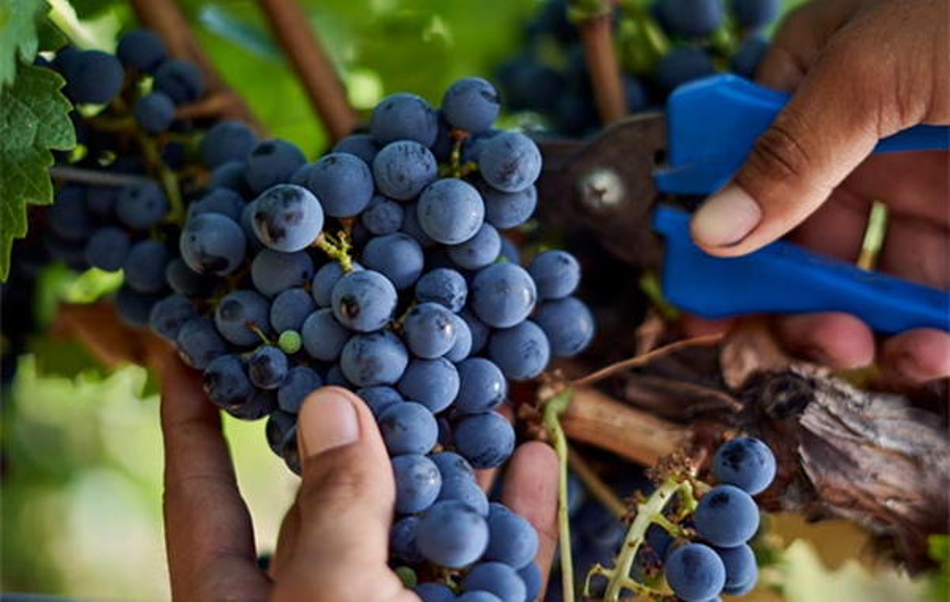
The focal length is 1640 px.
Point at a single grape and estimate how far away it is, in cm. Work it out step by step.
Location: (287, 217)
Edges: (252, 214), (322, 222)
Size in pixels = √((322 − 252)² + (222 − 214)²) = 70 px
True size ≈ 1.4 cm
Depth = focal length × true size / size in pixels = 1640 × 1.4 / 70 = 32.8 cm
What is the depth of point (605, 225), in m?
0.408
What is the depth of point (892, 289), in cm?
39.8
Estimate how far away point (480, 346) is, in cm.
34.9
